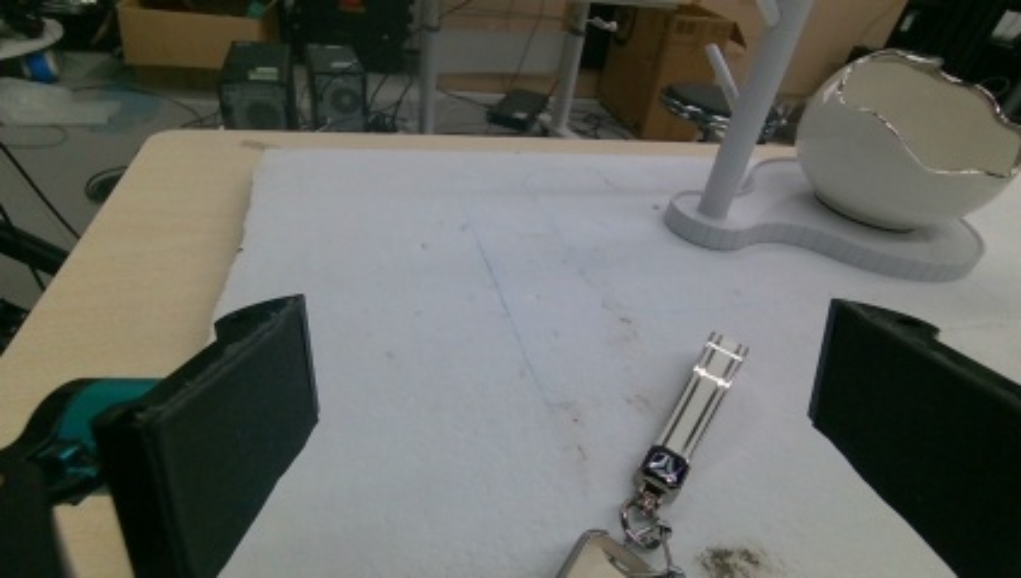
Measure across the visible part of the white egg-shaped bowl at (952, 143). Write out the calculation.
Actual size ≈ 12.4 cm
Edge pixels: (833, 76), (968, 210)
Size in the image = √((968 - 833)² + (210 - 76)²) = 190 px
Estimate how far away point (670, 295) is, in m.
0.300
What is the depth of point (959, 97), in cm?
38.3
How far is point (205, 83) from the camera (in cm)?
222.9
